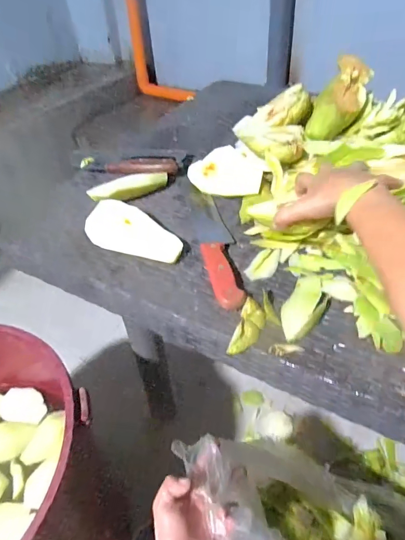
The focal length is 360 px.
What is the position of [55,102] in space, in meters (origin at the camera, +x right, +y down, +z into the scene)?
(-0.651, -0.744, 1.620)

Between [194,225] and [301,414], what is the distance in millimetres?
729

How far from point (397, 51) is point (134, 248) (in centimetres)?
133.0

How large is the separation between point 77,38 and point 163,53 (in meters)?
0.459

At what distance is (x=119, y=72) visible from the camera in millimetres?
1875

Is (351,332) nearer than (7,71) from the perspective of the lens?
Yes

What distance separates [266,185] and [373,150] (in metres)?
0.161

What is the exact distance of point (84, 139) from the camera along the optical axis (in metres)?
1.628

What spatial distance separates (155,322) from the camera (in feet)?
1.445

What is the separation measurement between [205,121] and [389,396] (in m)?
0.625

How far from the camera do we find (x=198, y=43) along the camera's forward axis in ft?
5.639

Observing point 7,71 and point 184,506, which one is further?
point 7,71

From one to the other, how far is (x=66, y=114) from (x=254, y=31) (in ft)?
3.116

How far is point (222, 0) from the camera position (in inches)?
62.48

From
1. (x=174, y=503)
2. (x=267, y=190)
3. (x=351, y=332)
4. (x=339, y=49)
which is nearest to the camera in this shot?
(x=351, y=332)

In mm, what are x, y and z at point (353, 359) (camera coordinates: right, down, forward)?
(155, 91, 364)

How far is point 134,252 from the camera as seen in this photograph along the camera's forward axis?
1.588 feet

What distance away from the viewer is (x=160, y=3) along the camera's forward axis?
63.69 inches

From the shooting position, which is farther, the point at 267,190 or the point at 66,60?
the point at 66,60

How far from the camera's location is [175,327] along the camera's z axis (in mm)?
422

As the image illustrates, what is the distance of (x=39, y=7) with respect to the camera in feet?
5.562

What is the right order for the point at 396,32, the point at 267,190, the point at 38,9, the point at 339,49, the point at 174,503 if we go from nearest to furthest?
1. the point at 174,503
2. the point at 267,190
3. the point at 396,32
4. the point at 339,49
5. the point at 38,9

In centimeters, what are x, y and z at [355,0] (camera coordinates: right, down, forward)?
(54.7, -95.9, 124.1)
